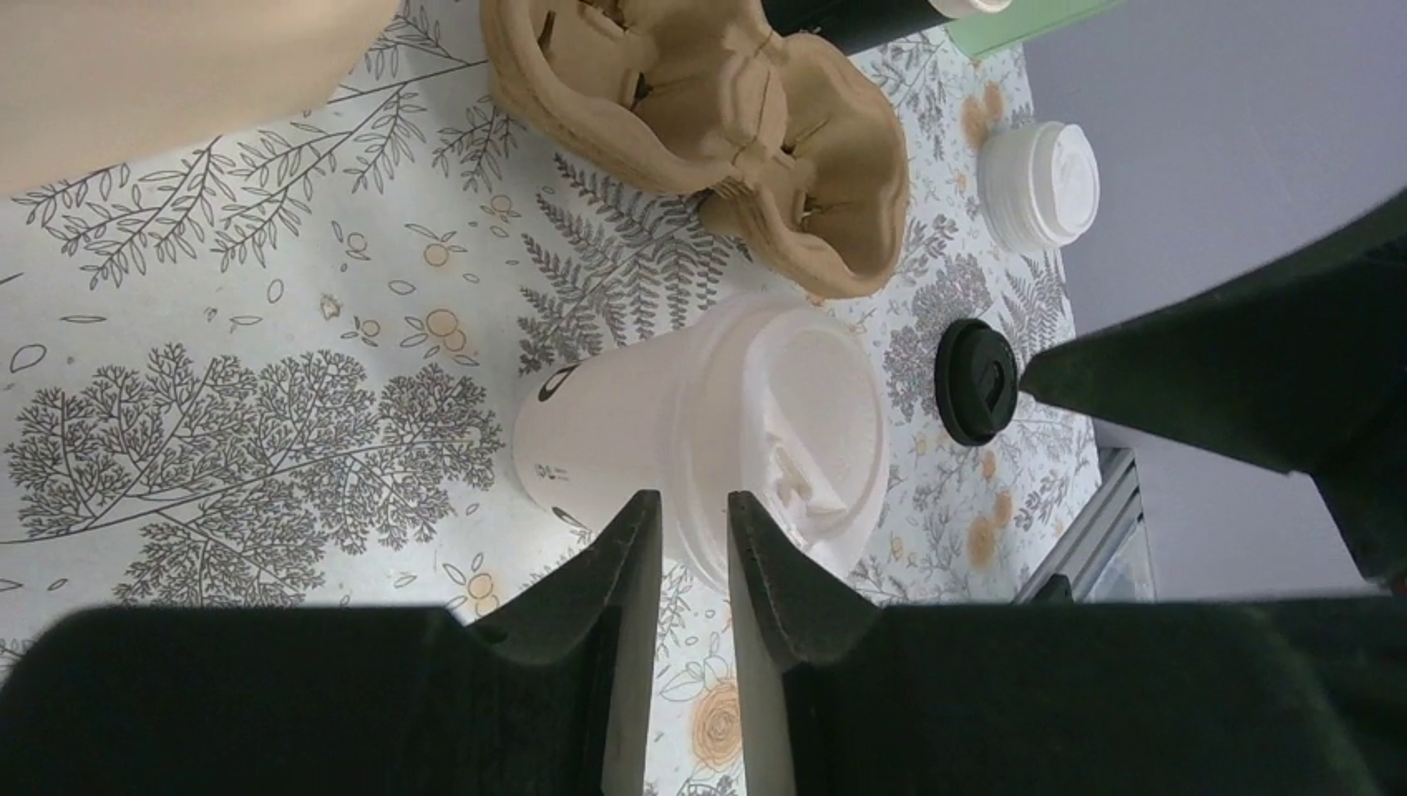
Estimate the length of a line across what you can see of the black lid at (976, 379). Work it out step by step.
True size ~ 8.6 cm
Endpoints: (976, 320), (976, 445)
Size in pixels = 445 - 320 = 125 px
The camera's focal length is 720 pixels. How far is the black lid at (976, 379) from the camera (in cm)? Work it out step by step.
Distance from the camera = focal length * true size / size in pixels = 720 * 8.6 / 125 = 49.5 cm
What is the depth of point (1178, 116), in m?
0.594
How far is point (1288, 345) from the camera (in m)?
0.168
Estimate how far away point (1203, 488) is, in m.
0.700
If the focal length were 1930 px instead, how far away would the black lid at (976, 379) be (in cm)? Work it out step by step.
Distance from the camera = focal length * true size / size in pixels = 1930 * 8.6 / 125 = 132.8 cm
